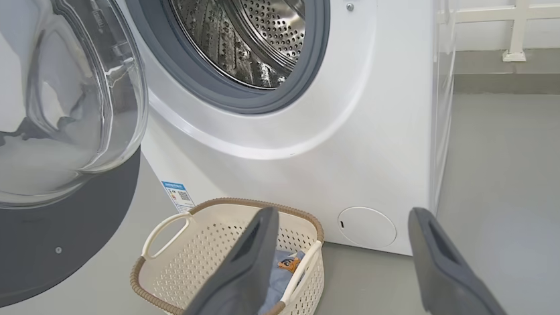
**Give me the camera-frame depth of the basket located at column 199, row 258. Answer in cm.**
About 64.3 centimeters.

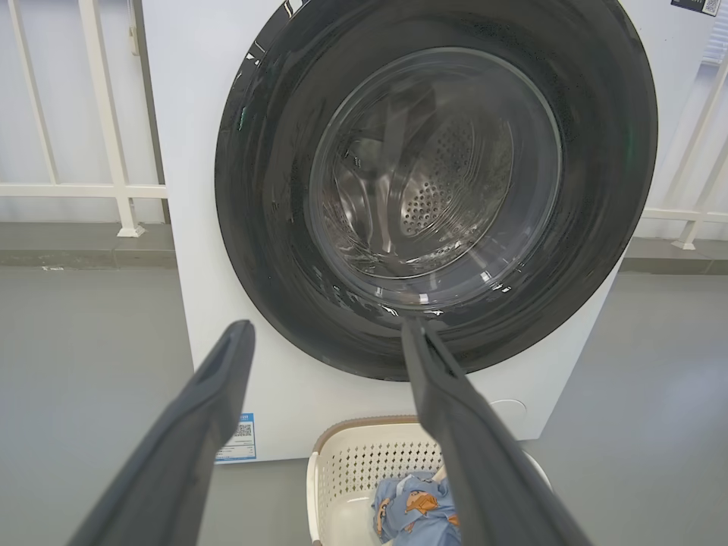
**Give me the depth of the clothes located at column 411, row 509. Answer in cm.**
About 47.3 centimeters.

